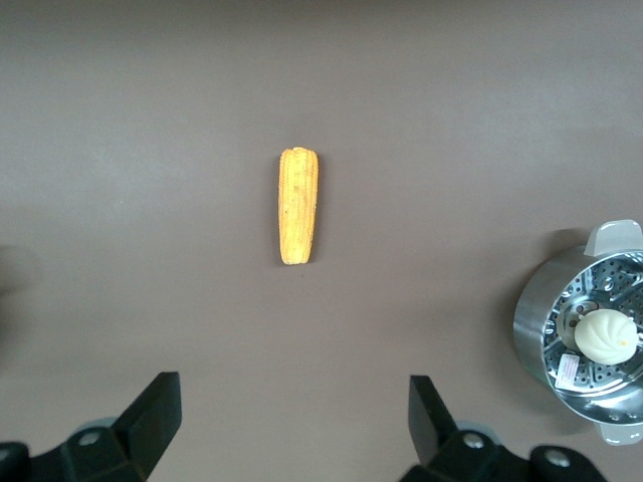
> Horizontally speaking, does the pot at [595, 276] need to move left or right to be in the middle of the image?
left
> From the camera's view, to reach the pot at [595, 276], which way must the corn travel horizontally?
right
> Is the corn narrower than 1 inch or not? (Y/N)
N
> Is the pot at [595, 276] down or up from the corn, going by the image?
down
